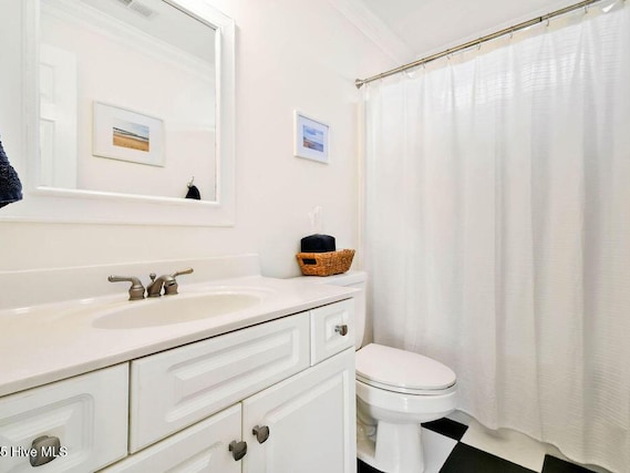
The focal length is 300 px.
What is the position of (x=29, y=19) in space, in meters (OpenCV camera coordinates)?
(-0.76, -0.58, 0.81)

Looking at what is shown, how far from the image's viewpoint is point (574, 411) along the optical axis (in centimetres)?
123

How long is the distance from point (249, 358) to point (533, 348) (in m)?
1.28

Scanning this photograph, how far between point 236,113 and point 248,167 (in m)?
0.22

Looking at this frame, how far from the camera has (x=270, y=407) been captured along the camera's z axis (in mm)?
727

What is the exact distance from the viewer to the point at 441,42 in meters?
2.18

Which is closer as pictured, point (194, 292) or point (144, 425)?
point (144, 425)

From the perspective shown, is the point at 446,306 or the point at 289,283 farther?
the point at 446,306

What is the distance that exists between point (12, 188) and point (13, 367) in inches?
11.2

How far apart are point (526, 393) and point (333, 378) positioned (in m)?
1.02

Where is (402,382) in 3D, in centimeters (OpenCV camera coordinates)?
(34, 56, 116)

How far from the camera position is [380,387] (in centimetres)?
118

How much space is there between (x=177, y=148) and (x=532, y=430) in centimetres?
189

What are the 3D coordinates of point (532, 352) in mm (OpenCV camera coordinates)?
(952, 509, 1307)

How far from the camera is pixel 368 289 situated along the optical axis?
1829 millimetres

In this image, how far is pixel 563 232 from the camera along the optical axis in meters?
1.24

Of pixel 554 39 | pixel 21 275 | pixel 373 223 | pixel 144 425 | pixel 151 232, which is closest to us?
pixel 144 425

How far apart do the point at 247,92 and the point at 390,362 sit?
134cm

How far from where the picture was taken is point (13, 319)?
687mm

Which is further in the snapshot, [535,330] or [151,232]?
[535,330]

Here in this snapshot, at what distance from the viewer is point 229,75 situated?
4.01 feet

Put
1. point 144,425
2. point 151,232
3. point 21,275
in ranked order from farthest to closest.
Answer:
point 151,232
point 21,275
point 144,425

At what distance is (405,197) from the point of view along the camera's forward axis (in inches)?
65.9
